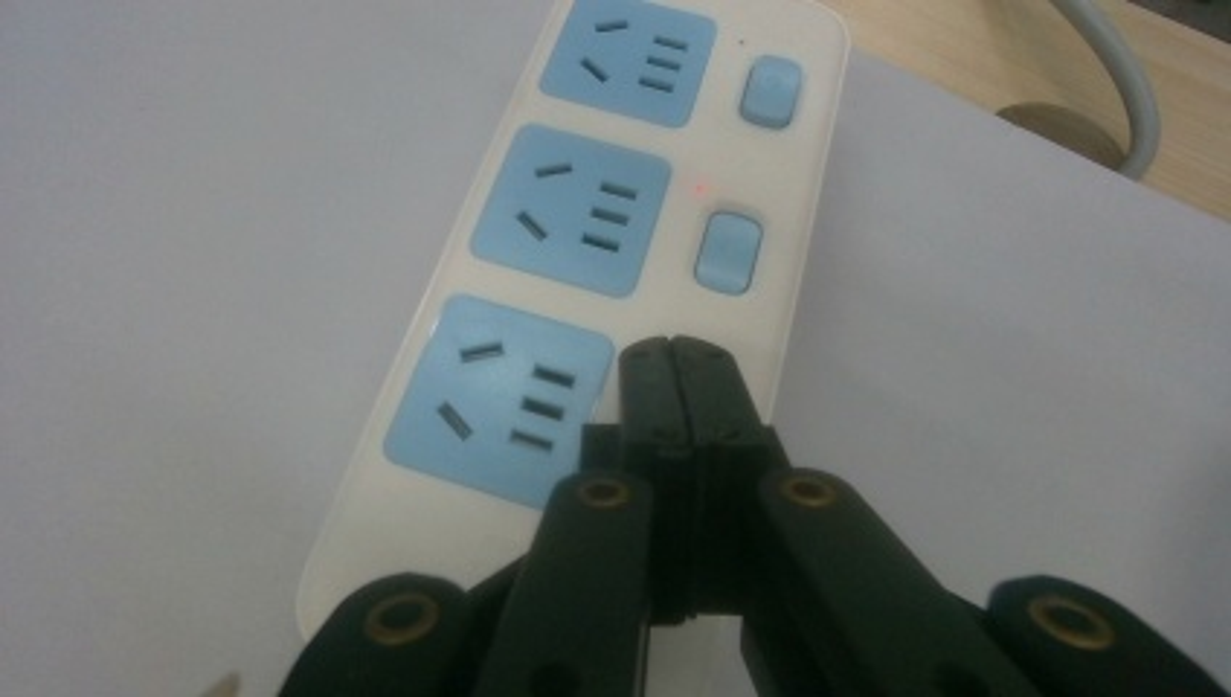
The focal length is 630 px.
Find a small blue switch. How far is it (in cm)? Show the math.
Pixel: (733, 230)
Endpoints: (703, 247), (757, 260)
Apparent span = sqrt((757 - 703)^2 + (260 - 247)^2) = 56 px
Real span ≈ 1.1 cm
Distance from the camera = focal length * real span / apparent span = 630 * 1.1 / 56 = 12.4 cm
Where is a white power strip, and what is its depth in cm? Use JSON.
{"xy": [631, 236], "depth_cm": 12.9}
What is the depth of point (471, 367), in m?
0.118
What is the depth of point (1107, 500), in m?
0.143
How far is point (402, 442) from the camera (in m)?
0.113
